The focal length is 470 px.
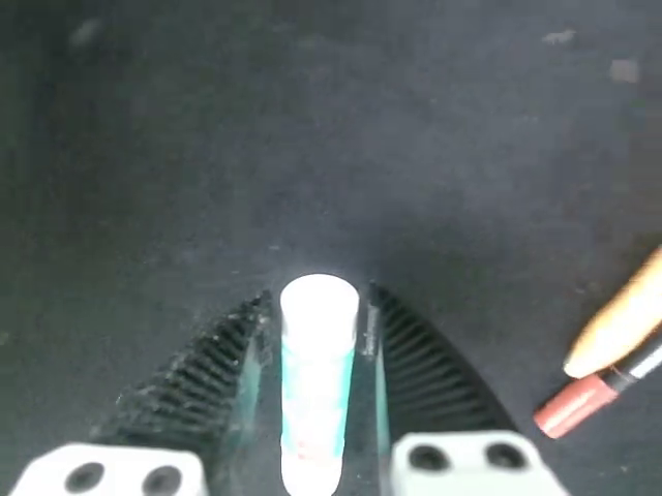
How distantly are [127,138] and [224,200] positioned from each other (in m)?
0.029

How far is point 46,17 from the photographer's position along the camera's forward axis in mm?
111

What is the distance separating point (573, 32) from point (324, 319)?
0.088m

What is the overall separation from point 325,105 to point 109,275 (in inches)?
3.27

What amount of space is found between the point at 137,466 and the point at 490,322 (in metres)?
0.106

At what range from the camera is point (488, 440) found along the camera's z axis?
0.081 m

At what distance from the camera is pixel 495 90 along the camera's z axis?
0.113 metres

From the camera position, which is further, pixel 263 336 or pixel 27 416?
pixel 27 416

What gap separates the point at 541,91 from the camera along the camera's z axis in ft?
0.368

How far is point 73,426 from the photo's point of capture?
0.175 m

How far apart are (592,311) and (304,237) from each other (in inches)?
3.45

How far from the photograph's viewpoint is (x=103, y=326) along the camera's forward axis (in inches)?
5.98

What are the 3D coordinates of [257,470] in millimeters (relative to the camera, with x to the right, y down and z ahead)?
(-26, 88, 182)

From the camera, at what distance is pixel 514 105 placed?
114 mm

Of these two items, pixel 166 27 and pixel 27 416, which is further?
pixel 27 416

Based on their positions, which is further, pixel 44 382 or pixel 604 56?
pixel 44 382

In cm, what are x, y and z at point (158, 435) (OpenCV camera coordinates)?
(-2.9, 3.4, 8.3)

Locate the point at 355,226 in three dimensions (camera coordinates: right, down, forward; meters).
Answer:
(0.008, -0.004, 0.131)

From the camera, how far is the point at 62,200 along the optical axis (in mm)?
132

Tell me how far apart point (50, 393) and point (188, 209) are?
94mm

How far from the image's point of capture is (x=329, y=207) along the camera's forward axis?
0.422 ft
